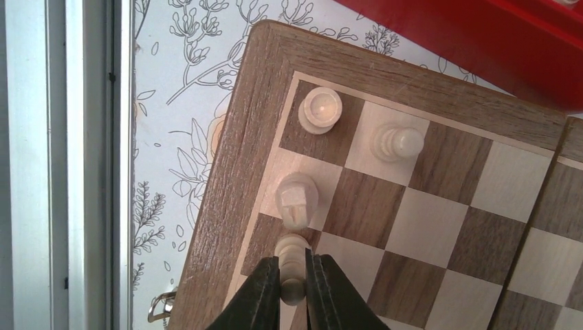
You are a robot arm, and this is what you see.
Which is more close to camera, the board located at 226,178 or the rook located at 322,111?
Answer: The rook
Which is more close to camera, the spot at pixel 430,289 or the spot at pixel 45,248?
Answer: The spot at pixel 430,289
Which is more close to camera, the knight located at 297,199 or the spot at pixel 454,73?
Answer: The knight located at 297,199
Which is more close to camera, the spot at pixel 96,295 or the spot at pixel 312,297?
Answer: The spot at pixel 312,297
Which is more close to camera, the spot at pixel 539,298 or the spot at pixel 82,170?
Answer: The spot at pixel 539,298
